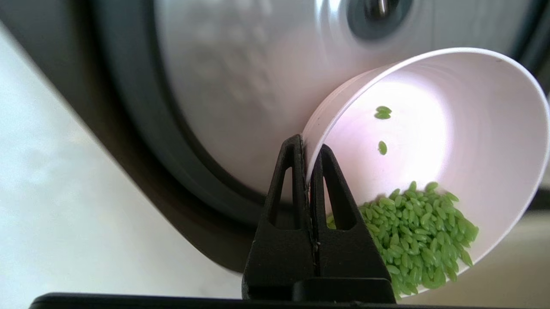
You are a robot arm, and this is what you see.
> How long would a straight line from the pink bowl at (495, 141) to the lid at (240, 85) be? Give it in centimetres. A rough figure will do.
about 15 centimetres
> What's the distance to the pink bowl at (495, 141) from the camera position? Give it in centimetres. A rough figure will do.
about 16 centimetres
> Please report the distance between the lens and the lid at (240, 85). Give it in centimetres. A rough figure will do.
about 16 centimetres
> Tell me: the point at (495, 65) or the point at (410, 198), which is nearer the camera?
the point at (495, 65)
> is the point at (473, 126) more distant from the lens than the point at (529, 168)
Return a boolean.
true
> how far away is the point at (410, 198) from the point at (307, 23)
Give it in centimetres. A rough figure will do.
about 13 centimetres
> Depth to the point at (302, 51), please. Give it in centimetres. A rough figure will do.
about 16 centimetres
